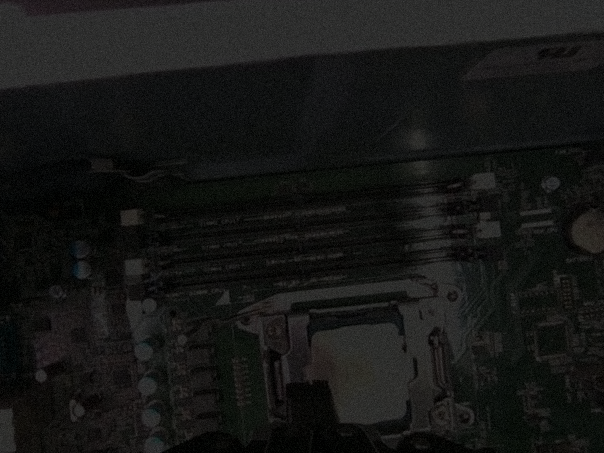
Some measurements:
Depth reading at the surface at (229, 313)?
191 mm.
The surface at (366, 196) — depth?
195 mm.
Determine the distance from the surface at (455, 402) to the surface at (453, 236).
76 mm.
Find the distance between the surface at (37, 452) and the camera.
180 mm.
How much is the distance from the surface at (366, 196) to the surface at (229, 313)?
81 mm.
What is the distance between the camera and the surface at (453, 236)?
196 mm.
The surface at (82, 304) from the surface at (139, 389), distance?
46 mm.
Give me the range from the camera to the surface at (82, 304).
187 mm.
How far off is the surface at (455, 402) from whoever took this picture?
198 mm.
